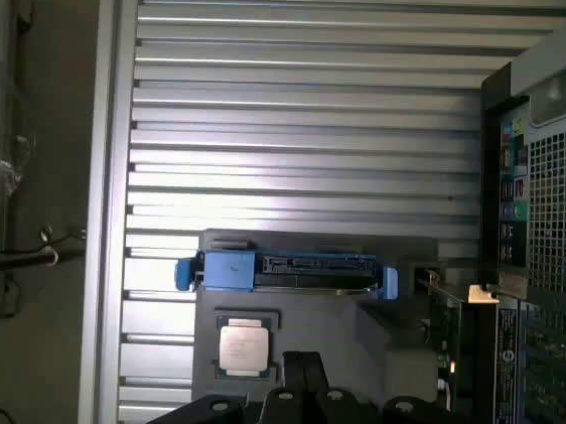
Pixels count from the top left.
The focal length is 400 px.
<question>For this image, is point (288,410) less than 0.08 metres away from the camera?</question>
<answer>no</answer>
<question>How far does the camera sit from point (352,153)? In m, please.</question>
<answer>0.368 metres</answer>
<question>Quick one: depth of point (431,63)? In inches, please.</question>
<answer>14.7 inches</answer>
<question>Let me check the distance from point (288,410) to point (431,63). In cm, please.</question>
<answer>35.9 centimetres</answer>
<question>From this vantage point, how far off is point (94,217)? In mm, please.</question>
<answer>364 millimetres</answer>
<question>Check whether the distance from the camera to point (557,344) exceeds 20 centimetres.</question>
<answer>yes</answer>
